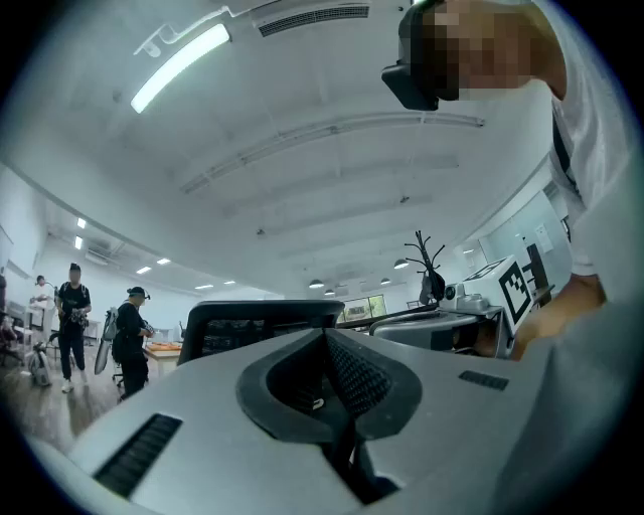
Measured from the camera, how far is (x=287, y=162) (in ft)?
9.97

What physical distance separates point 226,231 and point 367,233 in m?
4.89

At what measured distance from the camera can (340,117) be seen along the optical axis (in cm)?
214.6

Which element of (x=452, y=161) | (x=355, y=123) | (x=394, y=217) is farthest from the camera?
(x=394, y=217)

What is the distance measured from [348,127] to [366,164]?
46.94 inches

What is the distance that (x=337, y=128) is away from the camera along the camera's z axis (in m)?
2.33

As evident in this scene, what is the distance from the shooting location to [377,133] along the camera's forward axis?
2605 mm

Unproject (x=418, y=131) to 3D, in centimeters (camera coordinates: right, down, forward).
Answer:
(213.9, -280.1, 250.8)

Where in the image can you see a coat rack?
[428, 263]

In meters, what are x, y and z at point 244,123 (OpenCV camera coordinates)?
(-1.377, -2.328, 1.984)

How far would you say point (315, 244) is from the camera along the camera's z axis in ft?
19.38

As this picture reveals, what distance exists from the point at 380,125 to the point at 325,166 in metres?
1.51

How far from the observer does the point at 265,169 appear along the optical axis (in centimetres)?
308.2

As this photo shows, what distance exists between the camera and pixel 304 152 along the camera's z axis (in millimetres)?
2893

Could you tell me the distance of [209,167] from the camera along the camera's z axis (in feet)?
8.24

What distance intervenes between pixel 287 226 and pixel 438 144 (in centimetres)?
492.1

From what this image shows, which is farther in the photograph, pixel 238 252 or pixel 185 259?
pixel 238 252

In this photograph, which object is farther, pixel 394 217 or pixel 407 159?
pixel 394 217
